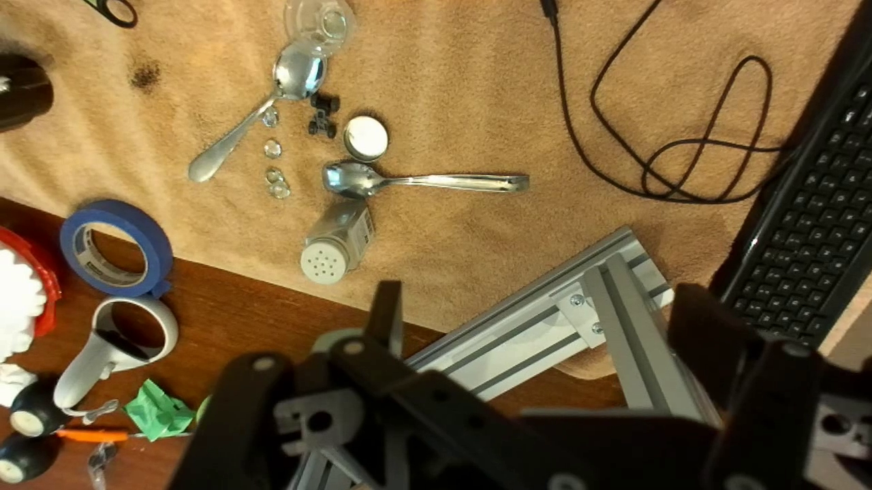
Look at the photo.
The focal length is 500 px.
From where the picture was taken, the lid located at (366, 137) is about 19in away.
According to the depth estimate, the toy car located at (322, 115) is 18in from the camera.
